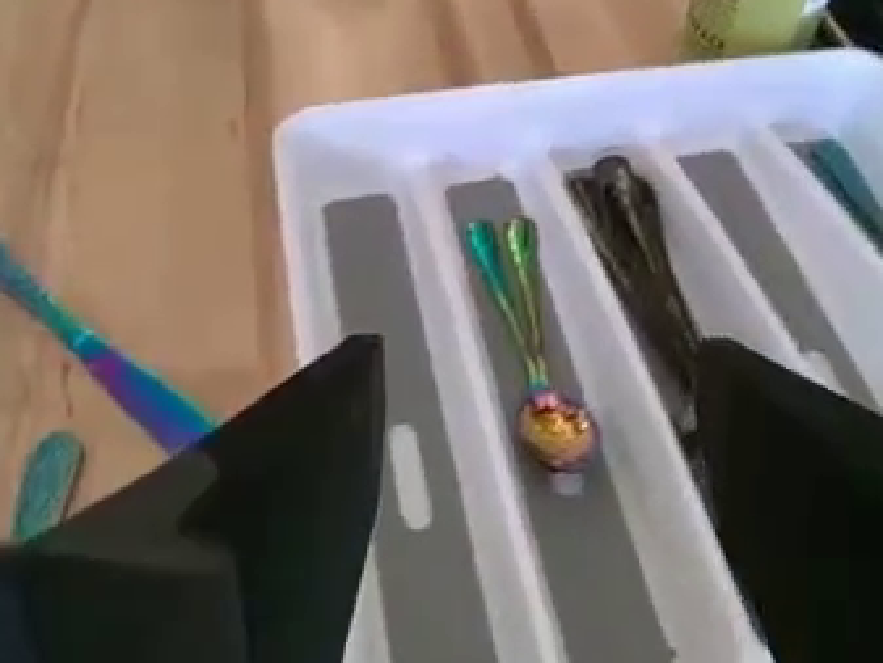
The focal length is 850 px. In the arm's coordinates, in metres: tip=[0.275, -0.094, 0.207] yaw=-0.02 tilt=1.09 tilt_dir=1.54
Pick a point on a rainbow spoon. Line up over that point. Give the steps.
Rainbow spoon: pixel (538, 378)
Going straight down, the gripper lands: below the picture
Error right in the picture ≈ 0.021 m
Error up in the picture ≈ 0.128 m
Picture right, in the arm's axes = (cos(yaw), sin(yaw)) = (cos(-0.02), sin(-0.02)) = (1.000, -0.020)
Picture up, in the arm's axes = (-sin(yaw), cos(yaw)) = (0.020, 1.000)
Move = error right · picture right + error up · picture up = 0.021 · (1.000, -0.020) + 0.128 · (0.020, 1.000) = (0.024, 0.128) m
Goal = tip + move = (0.275, -0.094) + (0.024, 0.128) = (0.299, 0.034) m
Length of the move = √(0.024² + 0.128²) = 0.130 m
Lined up to begin with (within 0.02 m)? 0.130 ≥ 0.02, so no
